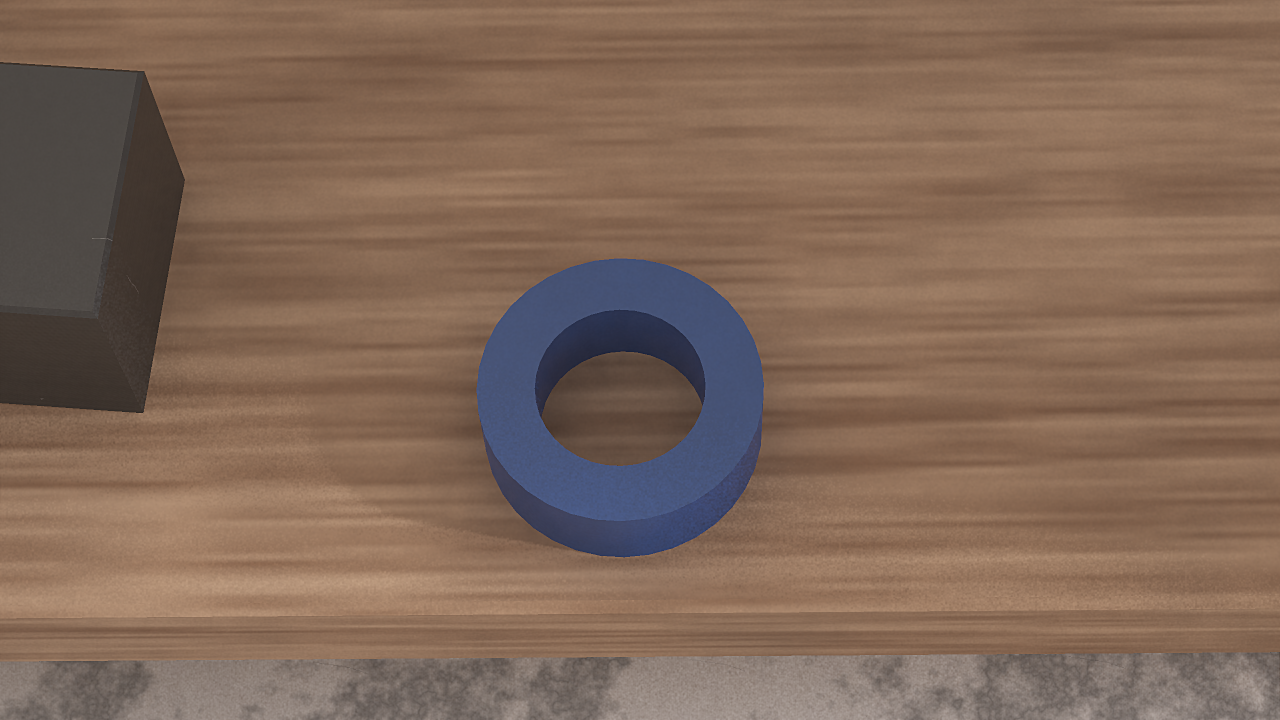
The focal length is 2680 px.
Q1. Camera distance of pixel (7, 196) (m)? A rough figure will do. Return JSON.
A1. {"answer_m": 0.49}

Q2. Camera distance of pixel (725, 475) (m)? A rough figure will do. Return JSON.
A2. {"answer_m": 0.49}

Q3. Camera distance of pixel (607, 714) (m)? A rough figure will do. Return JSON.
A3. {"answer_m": 1.18}

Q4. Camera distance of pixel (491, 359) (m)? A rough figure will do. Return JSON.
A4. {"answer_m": 0.51}

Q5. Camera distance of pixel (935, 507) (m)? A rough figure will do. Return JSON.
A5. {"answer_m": 0.51}

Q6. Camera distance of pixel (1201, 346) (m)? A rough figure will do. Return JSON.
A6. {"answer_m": 0.52}

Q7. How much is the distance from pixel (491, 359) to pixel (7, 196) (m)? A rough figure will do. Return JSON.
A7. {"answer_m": 0.09}

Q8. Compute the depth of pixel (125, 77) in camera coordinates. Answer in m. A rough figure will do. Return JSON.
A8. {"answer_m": 0.50}

